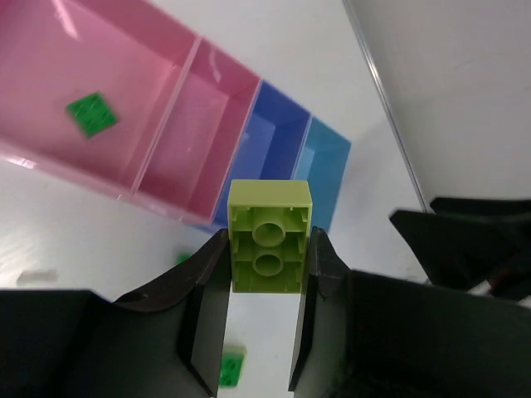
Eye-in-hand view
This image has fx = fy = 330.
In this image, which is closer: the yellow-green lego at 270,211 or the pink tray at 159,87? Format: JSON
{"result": "yellow-green lego"}
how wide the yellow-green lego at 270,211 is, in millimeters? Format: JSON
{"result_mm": 32}
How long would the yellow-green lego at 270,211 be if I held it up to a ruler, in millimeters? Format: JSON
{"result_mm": 48}
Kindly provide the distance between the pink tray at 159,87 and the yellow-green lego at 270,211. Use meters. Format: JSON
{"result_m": 0.281}
